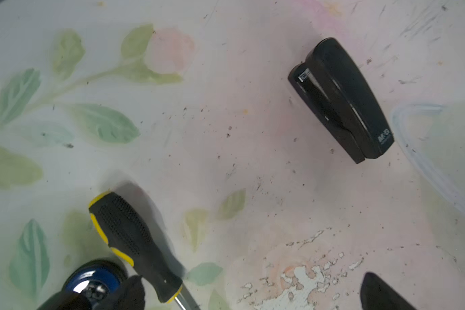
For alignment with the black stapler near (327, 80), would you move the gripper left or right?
right
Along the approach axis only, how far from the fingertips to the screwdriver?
52 mm
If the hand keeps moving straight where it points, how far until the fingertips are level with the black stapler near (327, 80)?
120 mm
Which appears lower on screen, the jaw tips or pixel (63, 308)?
pixel (63, 308)
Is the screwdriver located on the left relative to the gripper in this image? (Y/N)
Y
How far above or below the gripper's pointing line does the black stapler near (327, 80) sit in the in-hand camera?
up by 51 mm
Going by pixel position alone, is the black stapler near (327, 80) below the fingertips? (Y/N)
N
